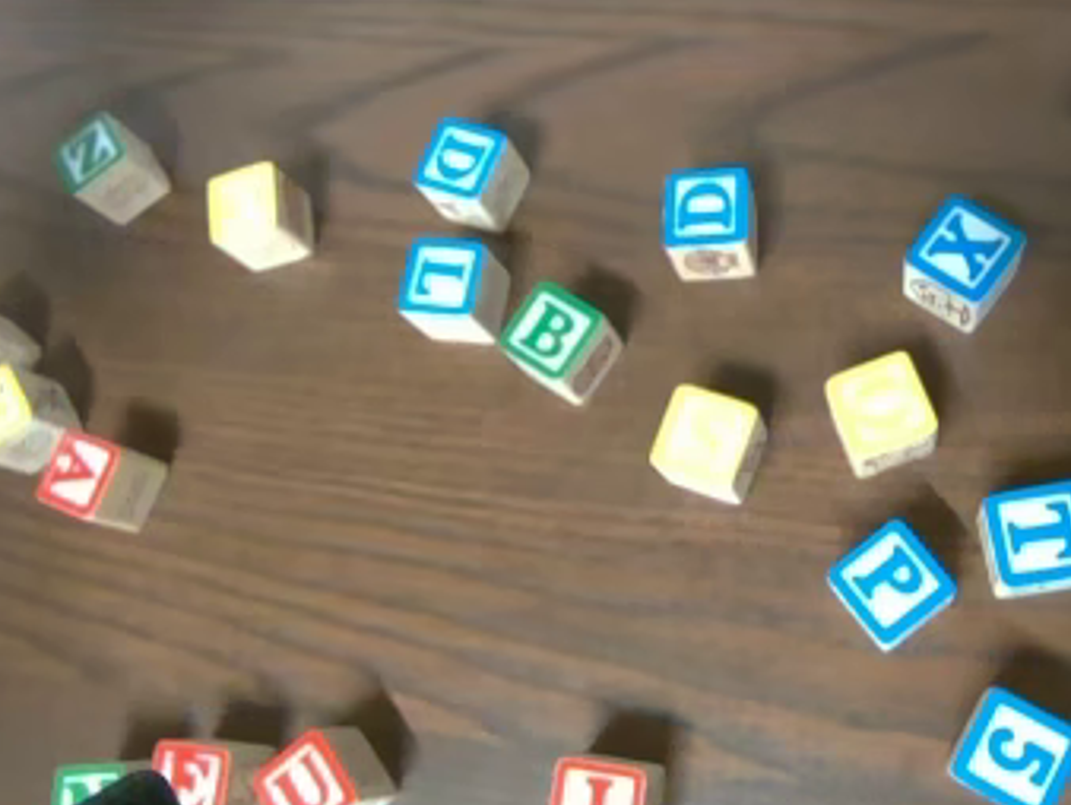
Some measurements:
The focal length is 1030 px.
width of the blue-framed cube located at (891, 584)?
3.2 cm
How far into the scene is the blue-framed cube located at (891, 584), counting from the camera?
32.4 cm
